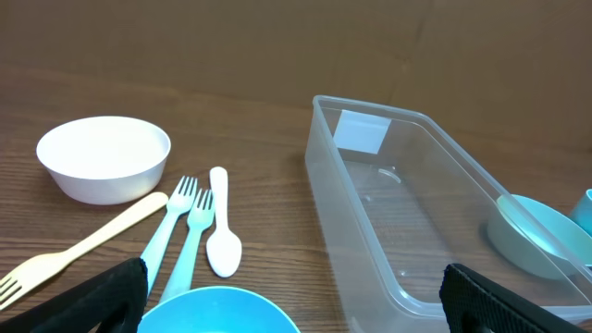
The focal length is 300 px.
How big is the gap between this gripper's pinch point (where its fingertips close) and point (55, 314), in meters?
0.06

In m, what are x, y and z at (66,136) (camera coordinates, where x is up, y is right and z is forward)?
(0.033, -0.246, 0.316)

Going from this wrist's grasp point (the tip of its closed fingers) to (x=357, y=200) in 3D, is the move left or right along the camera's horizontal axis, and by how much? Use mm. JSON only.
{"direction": "right", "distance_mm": 53}

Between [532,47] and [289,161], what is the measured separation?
1.933ft

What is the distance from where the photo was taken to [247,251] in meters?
0.30

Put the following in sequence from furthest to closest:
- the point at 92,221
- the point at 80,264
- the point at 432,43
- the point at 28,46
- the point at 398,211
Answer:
the point at 432,43 > the point at 28,46 > the point at 398,211 > the point at 92,221 > the point at 80,264

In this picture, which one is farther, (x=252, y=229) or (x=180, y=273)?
(x=252, y=229)

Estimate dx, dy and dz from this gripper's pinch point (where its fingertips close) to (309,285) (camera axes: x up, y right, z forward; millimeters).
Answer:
(-78, 13, 191)

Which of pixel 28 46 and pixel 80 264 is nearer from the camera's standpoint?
pixel 80 264

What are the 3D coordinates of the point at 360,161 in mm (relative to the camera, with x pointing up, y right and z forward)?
(11, 103, 489)

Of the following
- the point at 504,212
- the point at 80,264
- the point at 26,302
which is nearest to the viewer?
the point at 26,302

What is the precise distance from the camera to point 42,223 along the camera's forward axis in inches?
10.74

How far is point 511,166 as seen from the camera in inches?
25.14

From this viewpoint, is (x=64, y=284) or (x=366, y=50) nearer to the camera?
(x=64, y=284)

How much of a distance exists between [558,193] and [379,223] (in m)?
0.45

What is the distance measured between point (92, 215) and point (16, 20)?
0.41 m

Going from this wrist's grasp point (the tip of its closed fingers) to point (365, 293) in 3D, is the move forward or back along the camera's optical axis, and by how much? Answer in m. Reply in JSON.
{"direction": "forward", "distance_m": 0.131}

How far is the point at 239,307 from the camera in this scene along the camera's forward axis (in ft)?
0.70

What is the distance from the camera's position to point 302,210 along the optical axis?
1.217 ft

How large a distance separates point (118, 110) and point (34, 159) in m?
0.15

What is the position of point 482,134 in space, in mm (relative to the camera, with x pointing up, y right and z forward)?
(83, 464, 745)

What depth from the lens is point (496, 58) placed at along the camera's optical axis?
24.80 inches

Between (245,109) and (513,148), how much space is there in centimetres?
66.0

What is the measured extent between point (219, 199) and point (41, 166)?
0.20 meters

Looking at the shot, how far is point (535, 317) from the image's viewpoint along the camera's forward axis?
62 millimetres

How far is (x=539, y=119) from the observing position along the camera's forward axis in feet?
2.44

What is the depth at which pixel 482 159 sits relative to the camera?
0.63 metres
